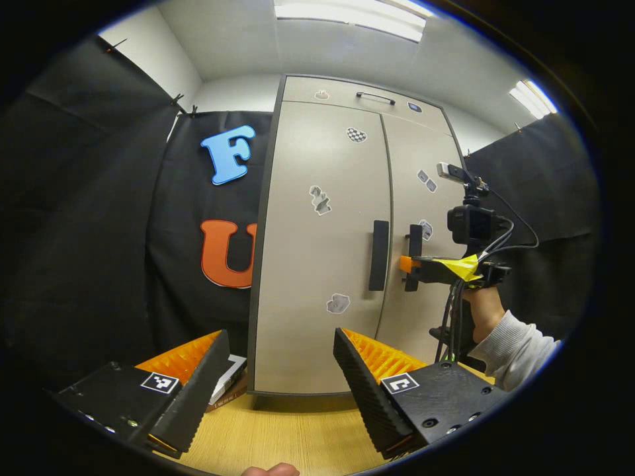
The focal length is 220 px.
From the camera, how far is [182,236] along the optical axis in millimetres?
732

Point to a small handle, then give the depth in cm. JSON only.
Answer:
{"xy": [376, 98], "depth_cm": 45.2}

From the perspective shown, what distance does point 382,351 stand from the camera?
0.107m

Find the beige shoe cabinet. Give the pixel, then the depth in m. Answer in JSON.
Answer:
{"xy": [316, 264], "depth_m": 0.389}

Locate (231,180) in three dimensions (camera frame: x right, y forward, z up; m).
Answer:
(-0.365, 0.827, 0.284)

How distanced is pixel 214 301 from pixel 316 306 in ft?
1.852

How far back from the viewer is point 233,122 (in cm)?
85.1

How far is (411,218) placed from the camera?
425 mm

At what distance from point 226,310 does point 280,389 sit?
1.614 feet

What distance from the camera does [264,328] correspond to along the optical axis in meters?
0.364

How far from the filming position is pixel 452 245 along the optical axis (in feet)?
1.434

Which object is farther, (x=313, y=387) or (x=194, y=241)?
(x=194, y=241)

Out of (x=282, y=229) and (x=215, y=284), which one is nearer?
(x=282, y=229)

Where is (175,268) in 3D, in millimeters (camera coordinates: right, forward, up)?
(-568, 707, -142)

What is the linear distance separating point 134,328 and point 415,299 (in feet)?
3.082

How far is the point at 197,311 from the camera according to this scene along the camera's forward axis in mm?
724

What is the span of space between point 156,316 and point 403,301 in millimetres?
926

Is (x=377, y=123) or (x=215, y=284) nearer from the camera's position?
(x=377, y=123)

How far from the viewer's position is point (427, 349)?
0.414 metres
